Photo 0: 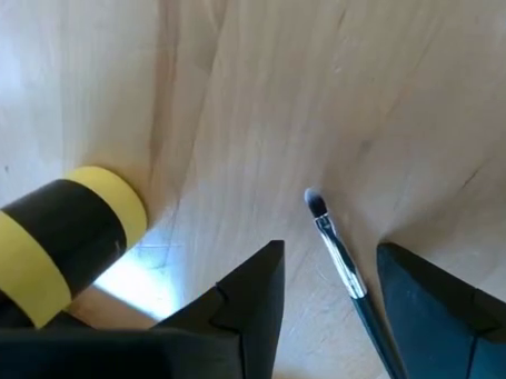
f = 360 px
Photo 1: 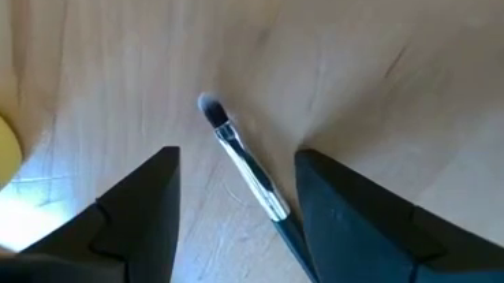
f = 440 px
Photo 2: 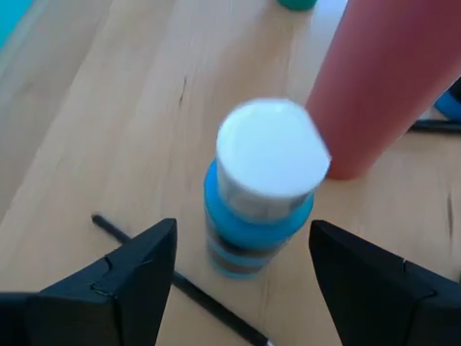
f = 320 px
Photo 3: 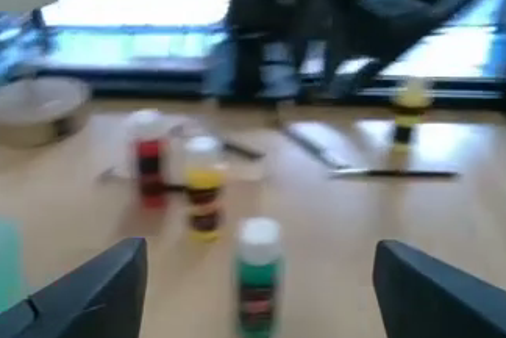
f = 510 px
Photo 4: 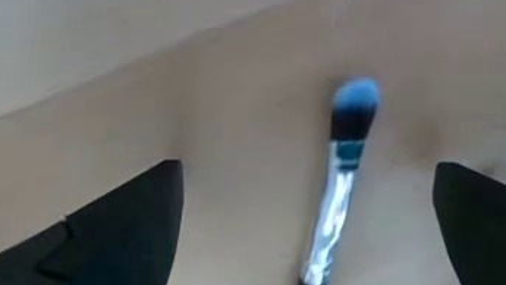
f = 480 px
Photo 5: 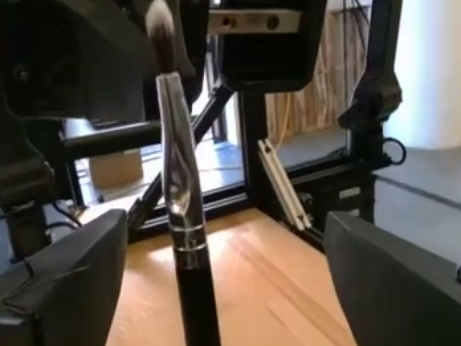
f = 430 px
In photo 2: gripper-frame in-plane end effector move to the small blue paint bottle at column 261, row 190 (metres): 0.00 right, then 0.03 up
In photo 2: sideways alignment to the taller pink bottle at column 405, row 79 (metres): 0.06 right
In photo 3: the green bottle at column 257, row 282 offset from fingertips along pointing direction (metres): 0.21
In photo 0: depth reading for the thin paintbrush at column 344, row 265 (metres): 0.11
